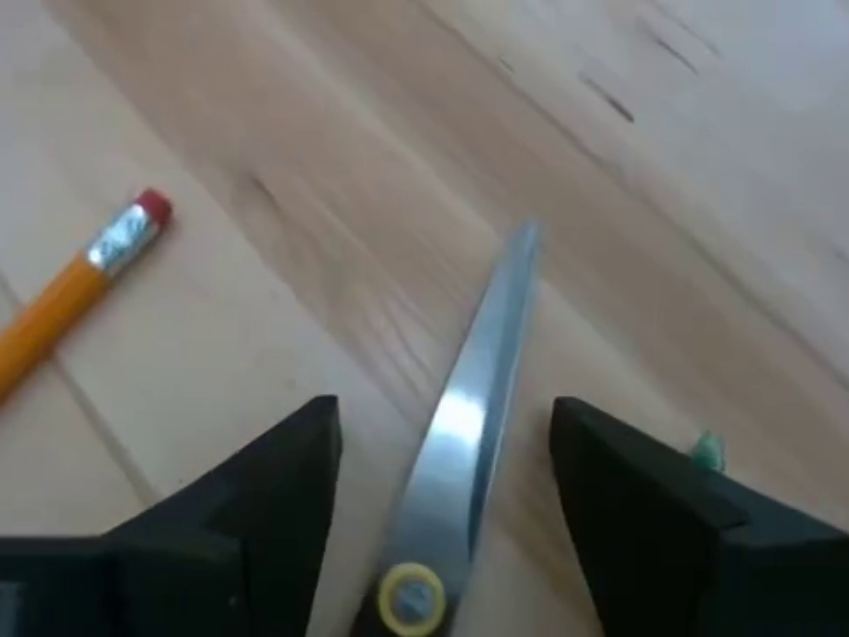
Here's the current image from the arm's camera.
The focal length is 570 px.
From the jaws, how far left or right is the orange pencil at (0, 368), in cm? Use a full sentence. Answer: The side offset from the fingertips to the orange pencil at (0, 368) works out to 8.1 centimetres left.
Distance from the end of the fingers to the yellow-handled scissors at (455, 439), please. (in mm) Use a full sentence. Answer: Measured at the fingertips, my distance to the yellow-handled scissors at (455, 439) is 6 millimetres.
